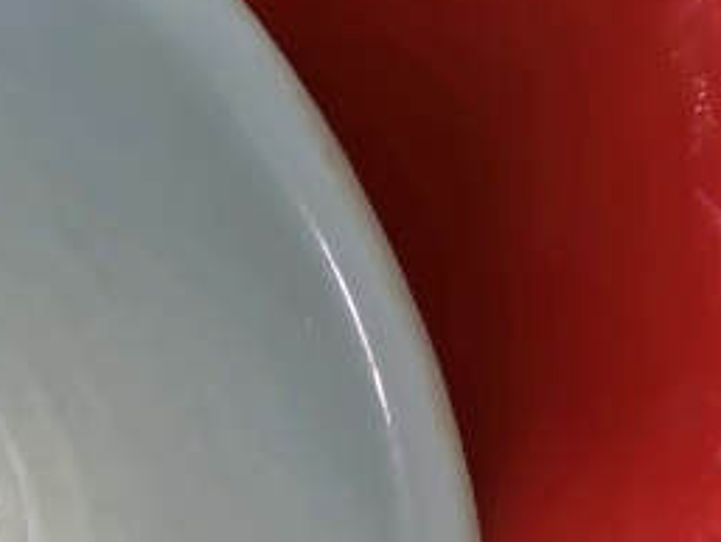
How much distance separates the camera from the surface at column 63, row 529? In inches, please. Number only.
5

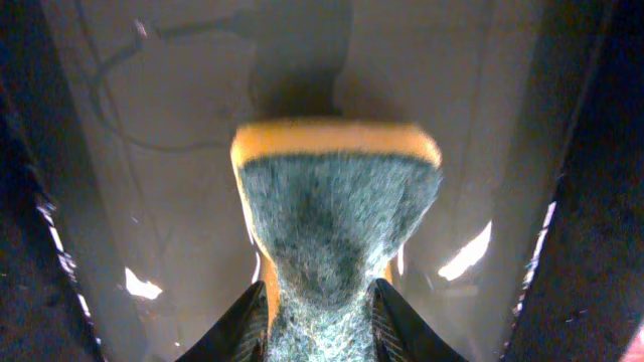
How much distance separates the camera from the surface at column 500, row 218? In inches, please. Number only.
5

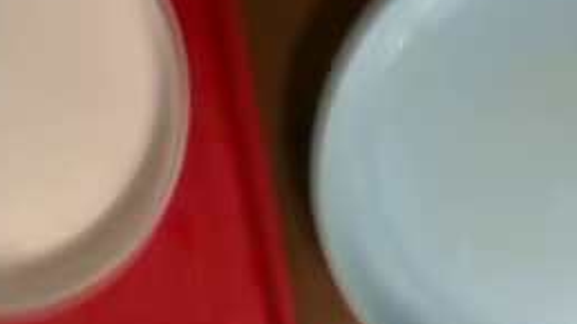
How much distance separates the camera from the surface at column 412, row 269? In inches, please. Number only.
11

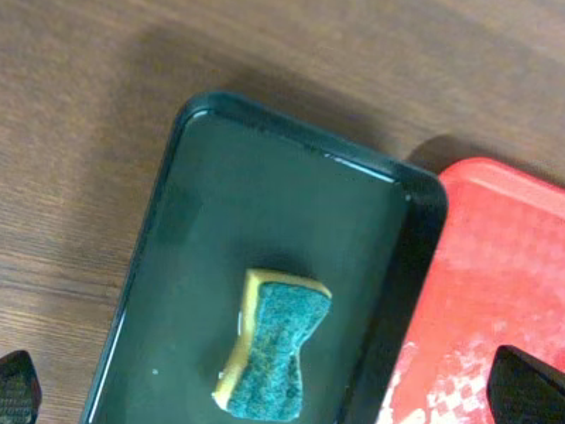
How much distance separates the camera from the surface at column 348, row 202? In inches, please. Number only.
13

